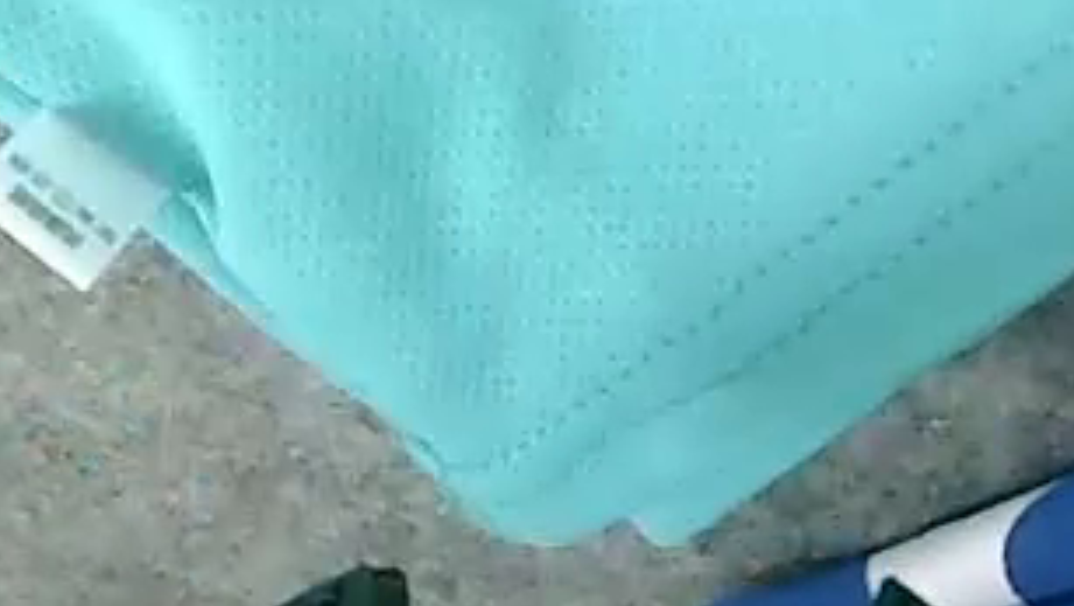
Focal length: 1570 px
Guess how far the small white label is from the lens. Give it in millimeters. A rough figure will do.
162
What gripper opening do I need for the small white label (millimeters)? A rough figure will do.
15
